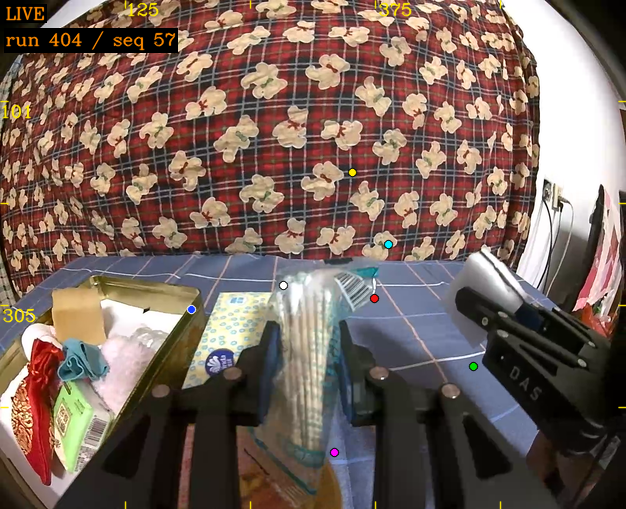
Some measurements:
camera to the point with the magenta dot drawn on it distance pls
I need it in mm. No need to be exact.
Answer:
134
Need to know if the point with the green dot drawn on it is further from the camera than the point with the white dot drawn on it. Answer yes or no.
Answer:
Yes
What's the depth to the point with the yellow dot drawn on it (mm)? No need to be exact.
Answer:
405
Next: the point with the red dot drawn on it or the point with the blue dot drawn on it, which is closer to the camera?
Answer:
point with the blue dot drawn on it
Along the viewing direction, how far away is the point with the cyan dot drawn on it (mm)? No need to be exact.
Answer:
486
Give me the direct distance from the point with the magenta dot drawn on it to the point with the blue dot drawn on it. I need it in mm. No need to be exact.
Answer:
176
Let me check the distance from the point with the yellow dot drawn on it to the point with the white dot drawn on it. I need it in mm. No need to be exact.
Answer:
351
